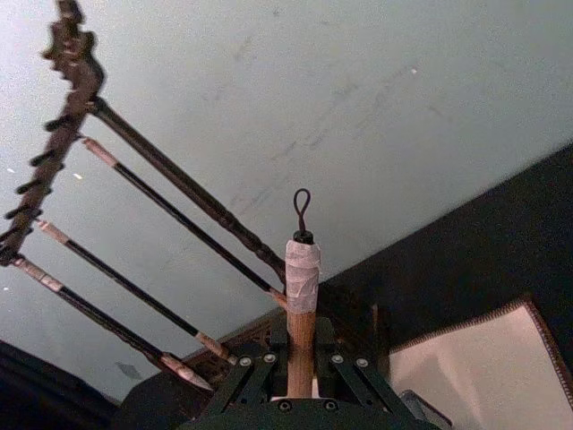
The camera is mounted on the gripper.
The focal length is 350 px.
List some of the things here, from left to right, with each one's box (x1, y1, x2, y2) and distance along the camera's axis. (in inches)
dark rectangular object: [0, 341, 117, 430], 34.7 in
dark rectangular object: [321, 142, 573, 369], 12.4 in
white felt mat: [390, 300, 573, 430], 9.7 in

